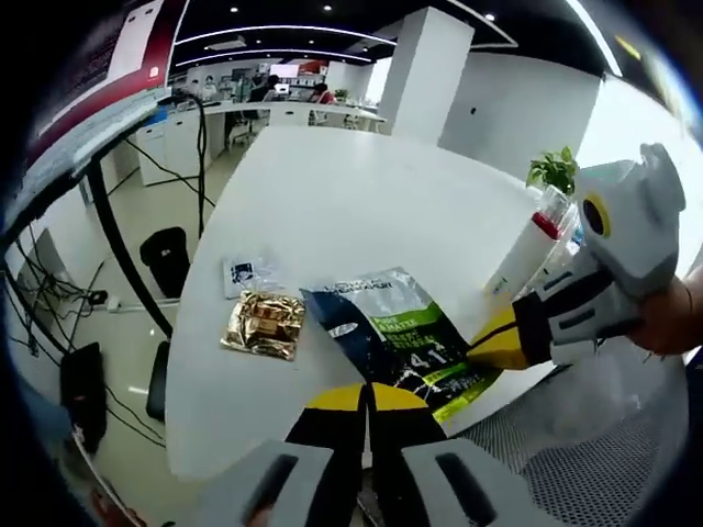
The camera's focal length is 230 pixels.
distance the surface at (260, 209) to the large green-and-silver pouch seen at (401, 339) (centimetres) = 27.1
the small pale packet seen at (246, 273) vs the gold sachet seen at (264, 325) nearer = gold sachet
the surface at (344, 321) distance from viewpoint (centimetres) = 16.6
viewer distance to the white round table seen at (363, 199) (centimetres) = 38.7
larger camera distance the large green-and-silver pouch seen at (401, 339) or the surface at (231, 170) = surface at (231, 170)
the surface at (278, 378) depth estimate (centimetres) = 15.5
